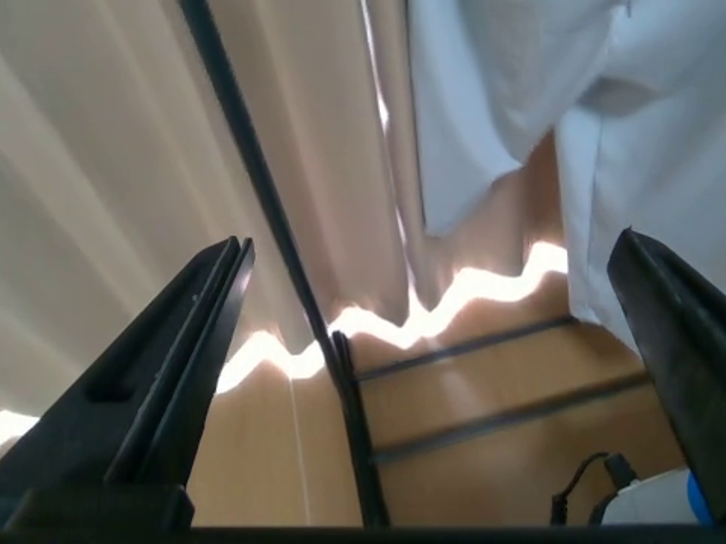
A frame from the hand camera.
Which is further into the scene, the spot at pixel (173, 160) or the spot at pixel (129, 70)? the spot at pixel (173, 160)
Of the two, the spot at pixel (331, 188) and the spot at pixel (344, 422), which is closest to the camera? the spot at pixel (331, 188)
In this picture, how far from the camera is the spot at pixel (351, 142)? 61.9 centimetres
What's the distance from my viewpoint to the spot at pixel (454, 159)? 59.1 centimetres
